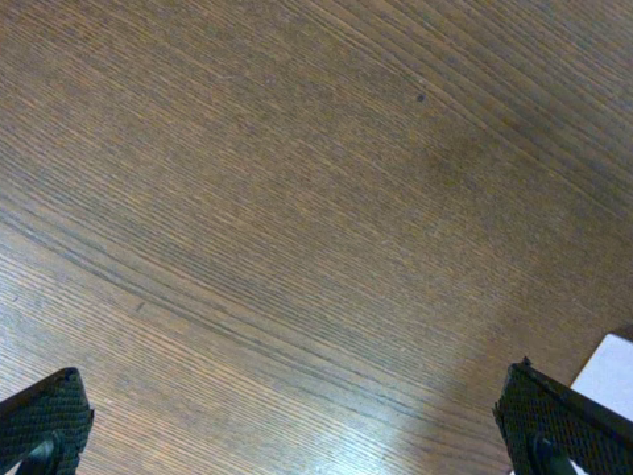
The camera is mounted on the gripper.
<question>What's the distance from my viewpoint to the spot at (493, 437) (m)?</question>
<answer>around 0.253m</answer>
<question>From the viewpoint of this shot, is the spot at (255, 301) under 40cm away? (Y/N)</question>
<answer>Y</answer>
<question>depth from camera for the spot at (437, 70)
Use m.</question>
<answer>around 0.219m</answer>
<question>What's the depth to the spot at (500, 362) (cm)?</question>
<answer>around 24.7cm</answer>
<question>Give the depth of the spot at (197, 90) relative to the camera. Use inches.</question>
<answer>around 8.1in</answer>
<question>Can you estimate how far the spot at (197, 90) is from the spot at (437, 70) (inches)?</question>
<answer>around 4.7in</answer>
